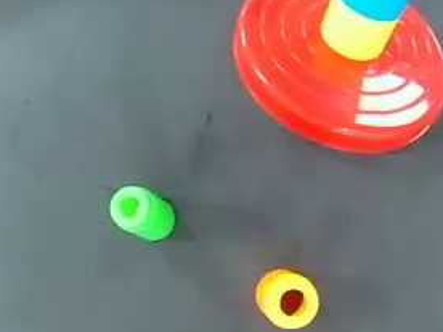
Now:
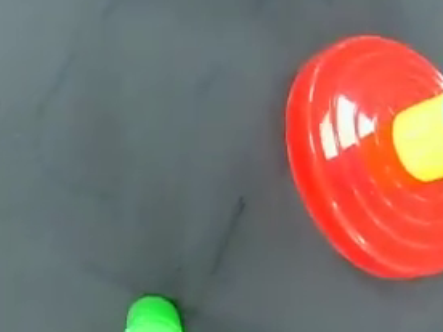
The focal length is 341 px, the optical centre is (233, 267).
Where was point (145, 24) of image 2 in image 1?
[117, 23]
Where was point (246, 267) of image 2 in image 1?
[222, 164]
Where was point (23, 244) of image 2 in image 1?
[55, 189]
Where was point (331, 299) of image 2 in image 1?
[307, 178]
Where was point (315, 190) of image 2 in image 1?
[263, 91]
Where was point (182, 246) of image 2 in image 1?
[169, 159]
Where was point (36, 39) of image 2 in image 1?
[44, 56]
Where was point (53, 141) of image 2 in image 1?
[68, 116]
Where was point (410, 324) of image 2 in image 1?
[403, 196]
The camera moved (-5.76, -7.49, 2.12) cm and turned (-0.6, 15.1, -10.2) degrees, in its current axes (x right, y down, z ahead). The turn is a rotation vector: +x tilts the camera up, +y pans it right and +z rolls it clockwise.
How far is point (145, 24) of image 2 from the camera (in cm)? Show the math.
In image 1: (117, 23)
Lens distortion: too large to triangulate
Depth by eye ≈ 16.8 cm
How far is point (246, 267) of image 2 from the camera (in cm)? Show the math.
In image 1: (222, 164)
Lens distortion: small
Without the rotation = (222, 164) rotated by (0.6, -15.1, 10.2) degrees = (149, 148)
Shift in y = 148 − 267 = -119 px
Pixels from centre = 148 − 267 = -119 px
Depth = (focal length × move down − pixels from centre × move ahead) / shift = (341 × (-7.49) − (-119) × 2.12) / (-119) = (-2554.09 − (-252.28)) / (-119) = -2301.81 / (-119) = 19.3 cm
